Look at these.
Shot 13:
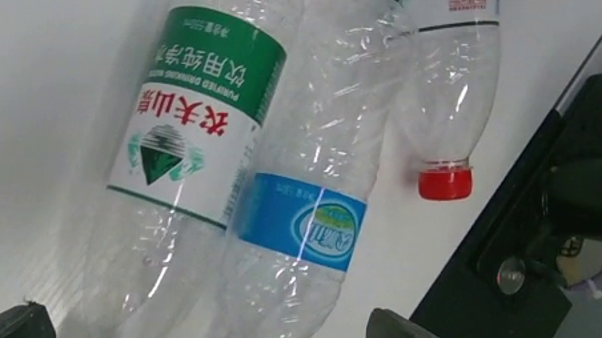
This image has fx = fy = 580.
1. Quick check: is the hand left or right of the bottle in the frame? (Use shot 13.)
right
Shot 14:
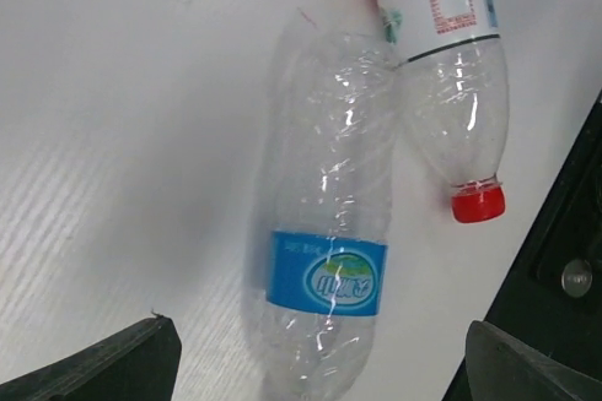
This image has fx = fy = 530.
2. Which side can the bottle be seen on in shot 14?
right
